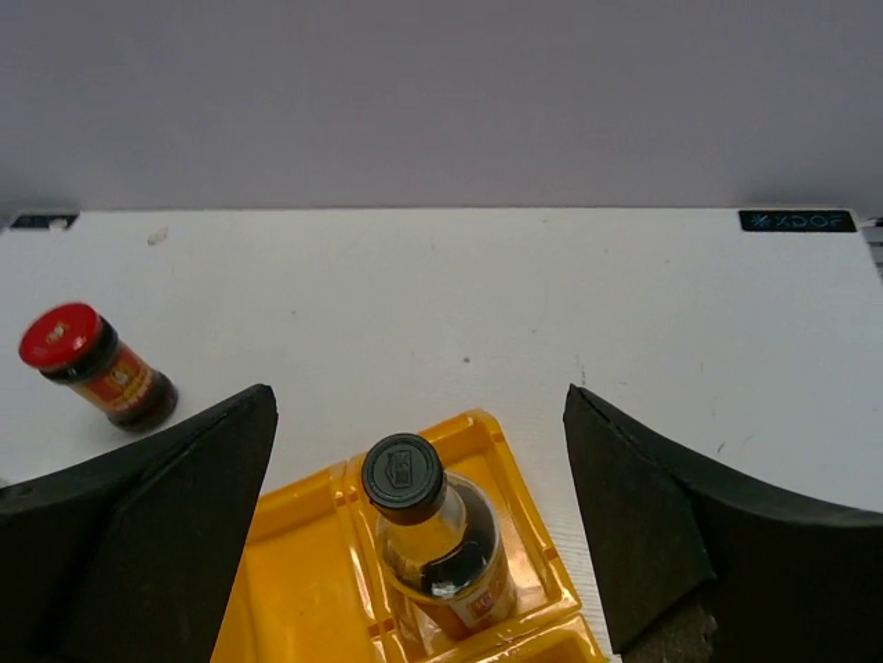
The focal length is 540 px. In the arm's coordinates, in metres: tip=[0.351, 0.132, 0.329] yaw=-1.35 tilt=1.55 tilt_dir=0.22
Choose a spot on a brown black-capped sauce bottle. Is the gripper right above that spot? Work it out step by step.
Brown black-capped sauce bottle: pixel (428, 539)
Where the gripper would land: (477, 556)
Gap right in the image ~ -0.019 m
Gap up in the image ~ 0.000 m
Image right, in the arm's axes = (cos(yaw), sin(yaw)) = (cos(-1.35), sin(-1.35)) = (0.219, -0.976)
Image up, in the arm's axes = (-sin(yaw), cos(yaw)) = (0.976, 0.219)
Move = gap right * image right + gap up * image up = -0.019 * (0.219, -0.976) + 0.000 * (0.976, 0.219) = (-0.004, 0.019) m
Goal = tip + move = (0.351, 0.132) + (-0.004, 0.019) = (0.347, 0.151) m
Distance to move = sqrt((-0.004)**2 + 0.019**2) = 0.019 m
Lined up (within 0.02 m)? 0.019 < 0.02, so yes
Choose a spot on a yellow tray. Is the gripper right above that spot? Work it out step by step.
Yellow tray: pixel (295, 553)
Where the gripper would land: (477, 556)
Gap right in the image ~ -0.167 m
Gap up in the image ~ 0.056 m
Image right, in the arm's axes = (cos(yaw), sin(yaw)) = (cos(-1.35), sin(-1.35)) = (0.219, -0.976)
Image up, in the arm's axes = (-sin(yaw), cos(yaw)) = (0.976, 0.219)
Move = gap right * image right + gap up * image up = -0.167 * (0.219, -0.976) + 0.056 * (0.976, 0.219) = (0.018, 0.175) m
Goal = tip + move = (0.351, 0.132) + (0.018, 0.175) = (0.369, 0.307) m
Distance to move = sqrt(0.018**2 + 0.175**2) = 0.176 m
Lined up (within 0.02 m)? 0.176 >= 0.02, so no
